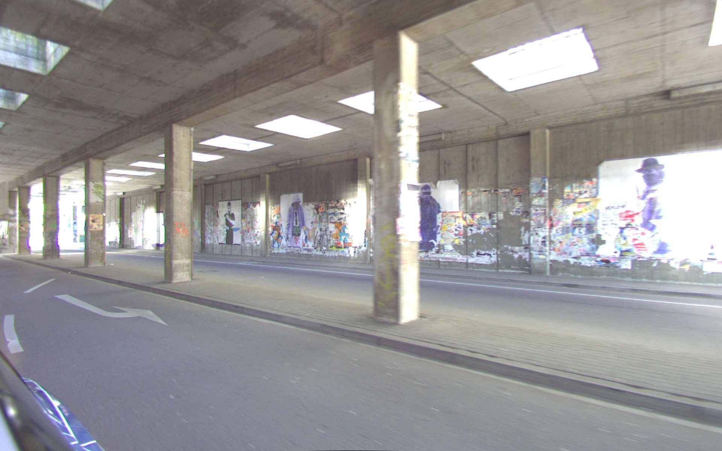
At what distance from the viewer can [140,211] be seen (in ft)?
106

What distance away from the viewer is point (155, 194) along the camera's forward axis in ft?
98.0

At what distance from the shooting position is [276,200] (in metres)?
20.4

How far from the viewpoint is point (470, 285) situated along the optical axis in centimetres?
1070

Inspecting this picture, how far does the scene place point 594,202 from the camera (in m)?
10.9

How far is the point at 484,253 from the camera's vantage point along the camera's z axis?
13018 millimetres

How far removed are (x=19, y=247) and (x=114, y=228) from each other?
512 inches

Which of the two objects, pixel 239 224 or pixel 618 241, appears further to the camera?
pixel 239 224

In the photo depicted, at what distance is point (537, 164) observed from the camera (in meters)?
11.7

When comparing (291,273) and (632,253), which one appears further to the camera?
(291,273)

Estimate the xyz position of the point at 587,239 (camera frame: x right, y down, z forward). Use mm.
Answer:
(6809, 442, 10978)

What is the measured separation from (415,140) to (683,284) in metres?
8.97

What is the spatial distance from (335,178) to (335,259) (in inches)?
145

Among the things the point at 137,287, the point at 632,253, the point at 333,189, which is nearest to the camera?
the point at 137,287

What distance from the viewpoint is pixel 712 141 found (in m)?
9.29

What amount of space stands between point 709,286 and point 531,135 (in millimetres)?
5906

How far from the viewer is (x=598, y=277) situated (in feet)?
35.5

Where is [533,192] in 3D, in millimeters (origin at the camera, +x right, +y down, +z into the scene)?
(5590, -976, 11757)

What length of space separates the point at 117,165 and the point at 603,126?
68.9 ft

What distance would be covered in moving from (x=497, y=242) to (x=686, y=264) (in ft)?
15.8

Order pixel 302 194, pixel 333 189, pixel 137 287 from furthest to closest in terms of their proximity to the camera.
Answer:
pixel 302 194 > pixel 333 189 > pixel 137 287

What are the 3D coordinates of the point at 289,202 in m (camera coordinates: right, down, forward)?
(-3.42, -1.13, 19.61)

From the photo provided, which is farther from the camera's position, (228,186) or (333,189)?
(228,186)
